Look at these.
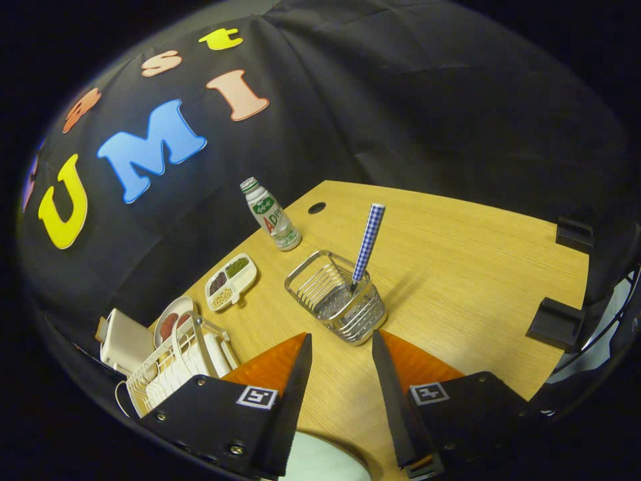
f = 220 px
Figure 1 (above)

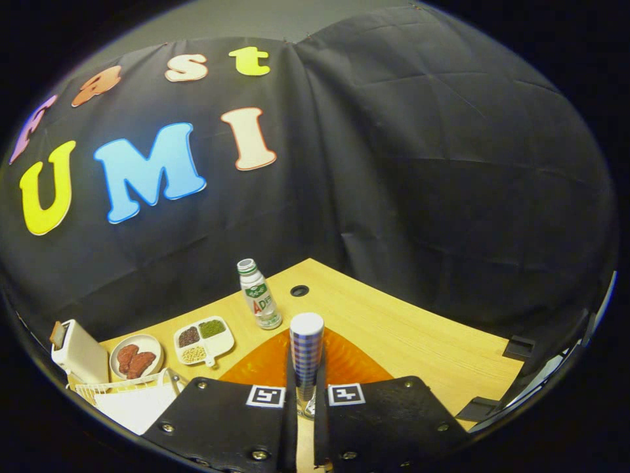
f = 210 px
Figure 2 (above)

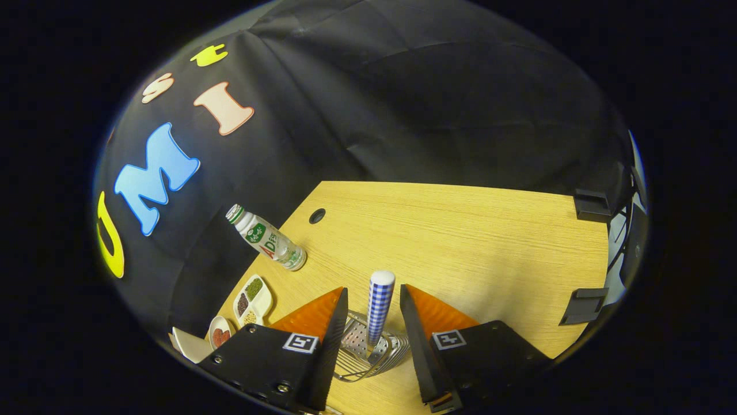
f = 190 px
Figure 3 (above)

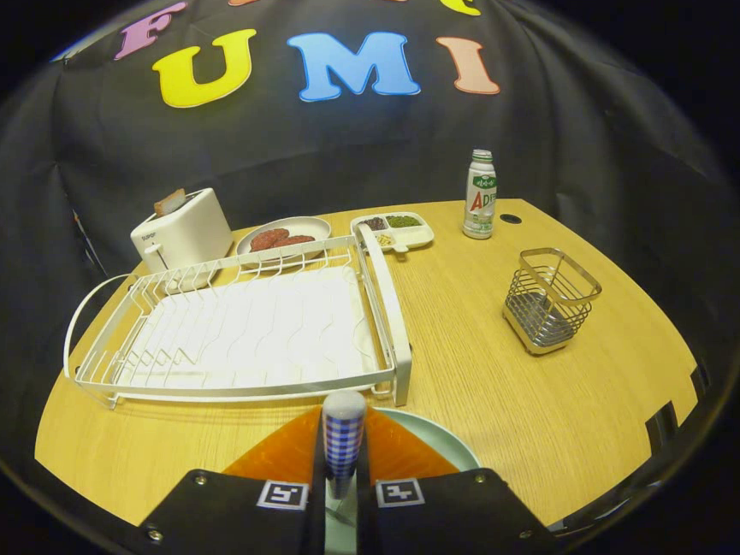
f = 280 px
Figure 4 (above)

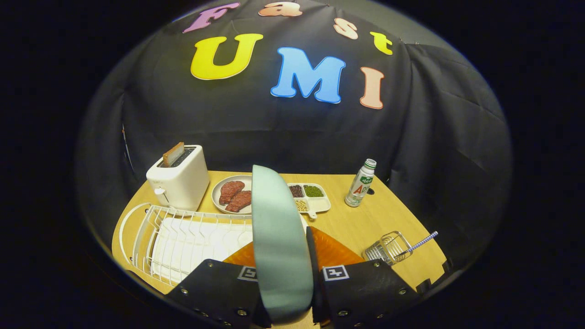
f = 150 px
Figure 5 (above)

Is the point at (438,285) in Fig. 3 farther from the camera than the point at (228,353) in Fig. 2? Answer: no
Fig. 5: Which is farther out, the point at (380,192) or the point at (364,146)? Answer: the point at (364,146)
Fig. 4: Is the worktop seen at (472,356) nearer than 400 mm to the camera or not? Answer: yes
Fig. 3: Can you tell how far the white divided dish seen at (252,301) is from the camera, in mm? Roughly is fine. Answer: 315 mm
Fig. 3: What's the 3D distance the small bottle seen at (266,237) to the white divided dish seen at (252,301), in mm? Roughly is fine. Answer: 198 mm
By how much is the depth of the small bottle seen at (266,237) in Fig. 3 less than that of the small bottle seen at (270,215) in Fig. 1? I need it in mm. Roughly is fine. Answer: 136 mm
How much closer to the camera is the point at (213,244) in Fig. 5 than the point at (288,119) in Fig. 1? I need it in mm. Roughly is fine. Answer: 476 mm
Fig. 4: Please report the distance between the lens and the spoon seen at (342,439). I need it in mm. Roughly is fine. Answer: 78 mm
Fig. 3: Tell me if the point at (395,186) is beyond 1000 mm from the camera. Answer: no
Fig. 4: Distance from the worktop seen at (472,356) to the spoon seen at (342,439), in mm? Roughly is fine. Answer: 236 mm
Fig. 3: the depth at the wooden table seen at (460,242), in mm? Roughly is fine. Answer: 245 mm
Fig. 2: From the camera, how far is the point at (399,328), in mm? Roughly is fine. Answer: 374 mm
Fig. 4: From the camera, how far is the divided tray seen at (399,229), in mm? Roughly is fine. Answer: 530 mm
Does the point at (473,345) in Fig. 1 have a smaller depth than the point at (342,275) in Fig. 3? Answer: yes
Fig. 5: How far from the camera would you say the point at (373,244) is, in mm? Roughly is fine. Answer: 276 mm
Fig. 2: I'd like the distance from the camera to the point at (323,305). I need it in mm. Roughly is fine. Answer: 489 mm
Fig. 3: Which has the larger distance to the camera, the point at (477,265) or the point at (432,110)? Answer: the point at (432,110)
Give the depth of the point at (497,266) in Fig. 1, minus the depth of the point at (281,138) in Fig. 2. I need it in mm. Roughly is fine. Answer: -566 mm
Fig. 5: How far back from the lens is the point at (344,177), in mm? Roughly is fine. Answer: 653 mm
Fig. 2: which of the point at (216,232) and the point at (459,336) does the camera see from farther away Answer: the point at (216,232)
